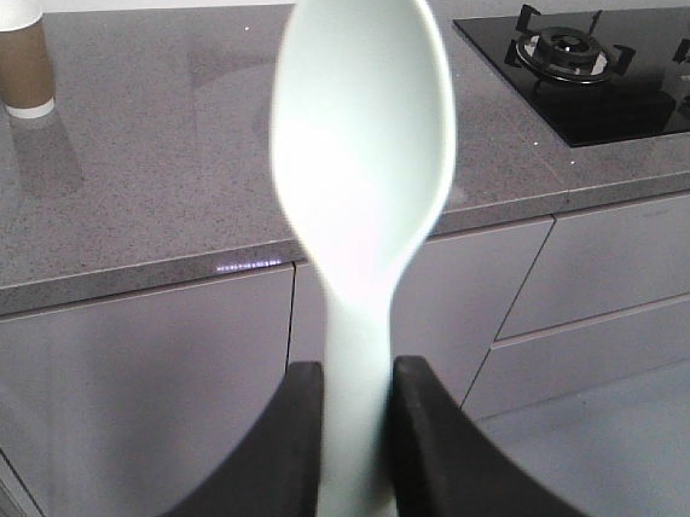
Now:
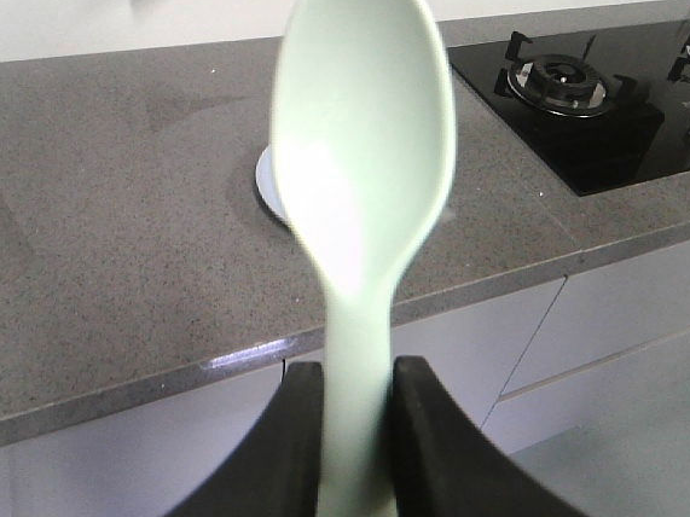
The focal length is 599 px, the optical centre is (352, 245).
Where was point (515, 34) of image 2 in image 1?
[525, 6]
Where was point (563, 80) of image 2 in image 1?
[567, 49]
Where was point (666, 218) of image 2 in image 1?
[650, 169]
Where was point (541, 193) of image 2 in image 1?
[536, 143]
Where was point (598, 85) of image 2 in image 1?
[600, 55]
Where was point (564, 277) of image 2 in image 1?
[552, 218]
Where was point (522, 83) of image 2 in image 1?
[530, 53]
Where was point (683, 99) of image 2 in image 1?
[682, 74]
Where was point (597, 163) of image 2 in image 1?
[591, 122]
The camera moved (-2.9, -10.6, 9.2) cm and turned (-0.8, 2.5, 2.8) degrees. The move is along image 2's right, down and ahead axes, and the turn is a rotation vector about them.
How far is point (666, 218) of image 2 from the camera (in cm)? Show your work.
In image 1: (650, 169)
Lens distortion: small
With the camera's turn undone = (650, 169) rotated by (0.8, -2.5, -2.8) degrees = (614, 149)
Disparity in y = 149 - 218 = -69 px
Pixels from centre = 149 - 245 = -96 px
Depth = (focal length · move down - pixels from centre · move ahead) / disparity = (599 · (-10.6) - (-96) · 9.2) / (-69) = (-6349.4 - (-883.2)) / (-69) = -5466.2 / (-69) = 79.2 cm
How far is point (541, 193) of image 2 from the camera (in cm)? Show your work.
In image 1: (536, 143)
Lens distortion: small
With the camera's turn undone = (536, 143) rotated by (0.8, -2.5, -2.8) degrees = (503, 128)
Disparity in y = 128 - 193 = -65 px
Pixels from centre = 128 - 245 = -117 px
Depth = (focal length · move down - pixels from centre · move ahead) / disparity = (599 · (-10.6) - (-117) · 9.2) / (-65) = (-6349.4 - (-1076.4)) / (-65) = -5273 / (-65) = 81.1 cm
